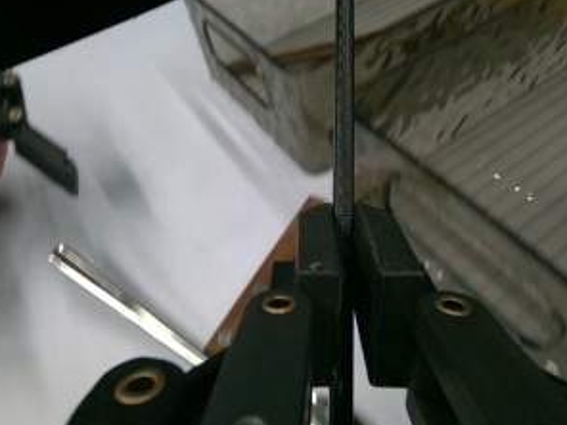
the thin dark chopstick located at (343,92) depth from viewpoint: 9 cm
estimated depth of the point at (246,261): 23 cm
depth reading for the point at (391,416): 17 cm
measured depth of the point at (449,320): 6 cm
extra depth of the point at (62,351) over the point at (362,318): 13 cm
